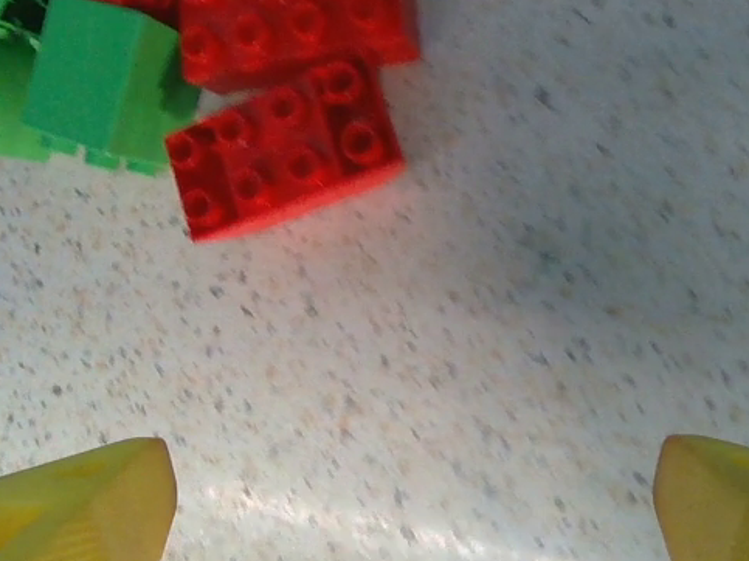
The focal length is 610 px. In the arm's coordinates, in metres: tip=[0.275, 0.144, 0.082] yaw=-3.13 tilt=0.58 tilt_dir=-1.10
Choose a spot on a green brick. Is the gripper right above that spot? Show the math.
Green brick: at (110, 93)
Where the gripper would land: (486, 386)
Error right in the image ≈ -0.092 m
Error up in the image ≈ 0.078 m
Image right, in the arm's axes = (cos(yaw), sin(yaw)) = (cos(-3.13), sin(-3.13)) = (-1.000, -0.012)
Image up, in the arm's axes = (-sin(yaw), cos(yaw)) = (0.012, -1.000)
Move = error right × image right + error up × image up = -0.092 × (-1.000, -0.012) + 0.078 × (0.012, -1.000) = (0.093, -0.077) m
Goal = tip + move = (0.275, 0.144) + (0.093, -0.077) = (0.368, 0.067) m
Distance to move = √(0.093² + (-0.077)²) = 0.121 m
Lined up (within 0.02 m)? 0.121 ≥ 0.02, so no
